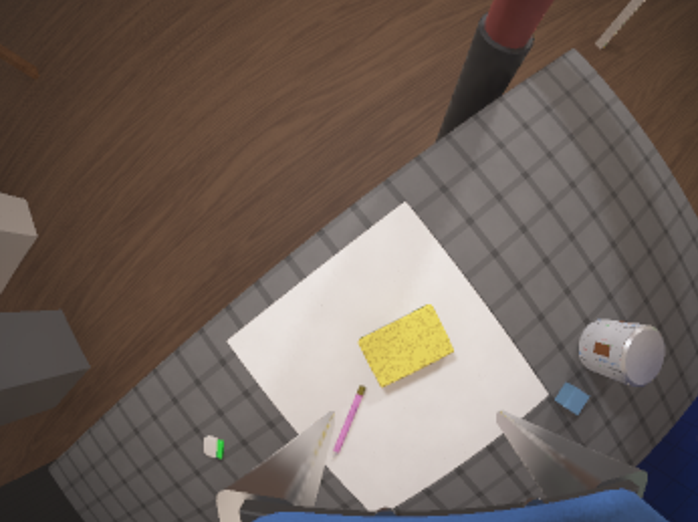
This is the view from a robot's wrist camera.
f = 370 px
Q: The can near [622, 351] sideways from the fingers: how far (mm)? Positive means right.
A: 259
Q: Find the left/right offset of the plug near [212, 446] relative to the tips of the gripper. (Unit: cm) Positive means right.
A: -25
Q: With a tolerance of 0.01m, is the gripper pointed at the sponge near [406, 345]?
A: nope
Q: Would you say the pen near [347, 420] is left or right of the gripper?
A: left
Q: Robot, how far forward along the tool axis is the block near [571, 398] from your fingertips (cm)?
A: 26
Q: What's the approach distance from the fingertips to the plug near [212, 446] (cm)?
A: 28
